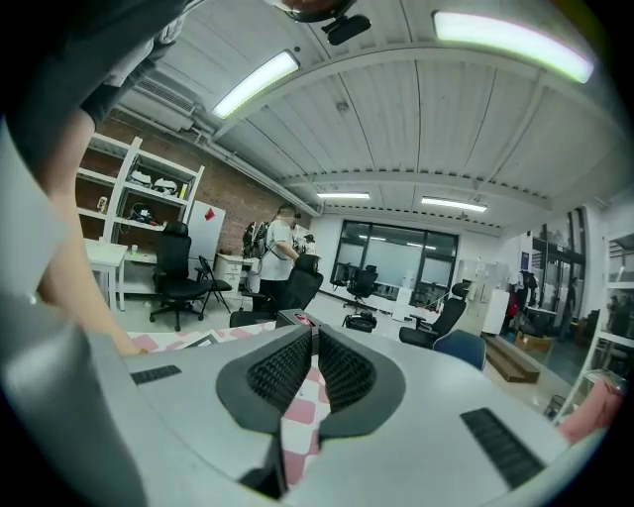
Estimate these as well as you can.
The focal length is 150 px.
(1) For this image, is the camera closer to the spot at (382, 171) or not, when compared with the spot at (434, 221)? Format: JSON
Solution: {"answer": true}
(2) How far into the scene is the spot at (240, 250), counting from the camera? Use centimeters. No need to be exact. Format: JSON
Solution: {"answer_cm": 327}
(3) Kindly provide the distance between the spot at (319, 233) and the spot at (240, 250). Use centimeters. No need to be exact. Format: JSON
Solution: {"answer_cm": 276}
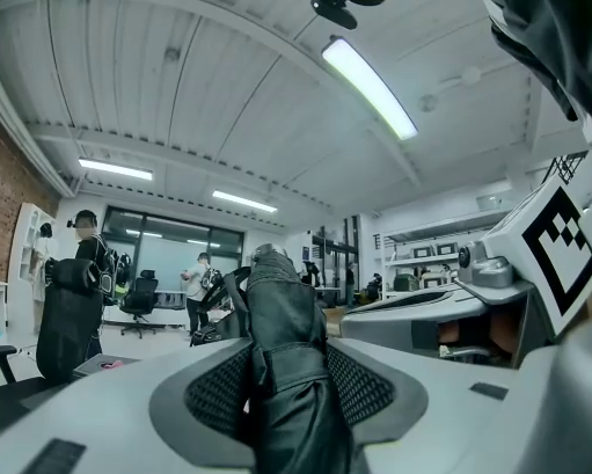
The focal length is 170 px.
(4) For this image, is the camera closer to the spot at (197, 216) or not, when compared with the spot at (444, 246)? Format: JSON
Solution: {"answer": false}
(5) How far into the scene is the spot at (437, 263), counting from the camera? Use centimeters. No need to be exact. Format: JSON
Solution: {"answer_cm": 213}
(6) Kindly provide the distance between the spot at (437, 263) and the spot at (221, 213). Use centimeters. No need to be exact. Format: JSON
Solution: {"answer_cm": 474}
